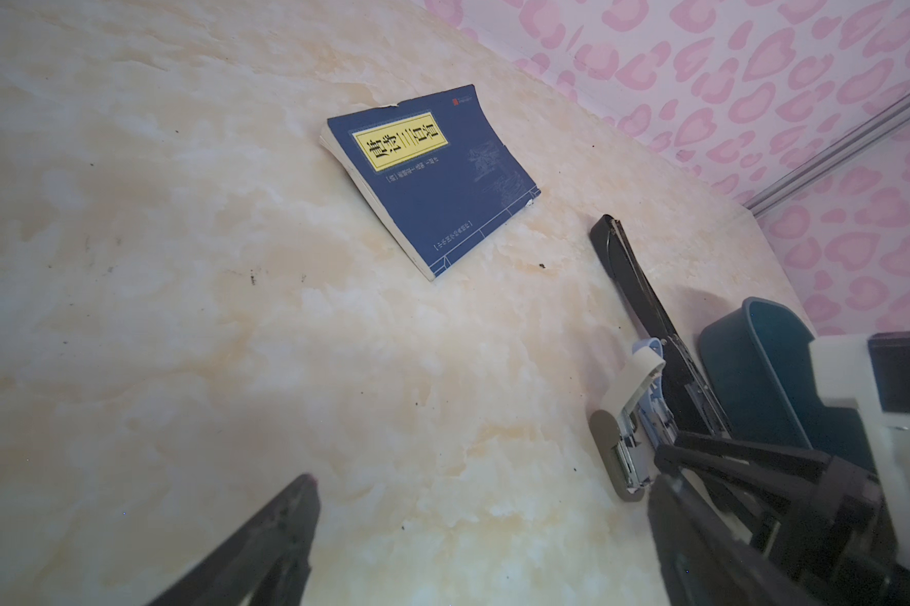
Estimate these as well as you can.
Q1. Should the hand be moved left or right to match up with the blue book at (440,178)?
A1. left

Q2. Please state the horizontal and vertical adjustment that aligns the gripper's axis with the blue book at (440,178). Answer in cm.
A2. 3.1 cm left, 4.0 cm up

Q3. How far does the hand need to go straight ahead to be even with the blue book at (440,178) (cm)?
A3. 24.8 cm

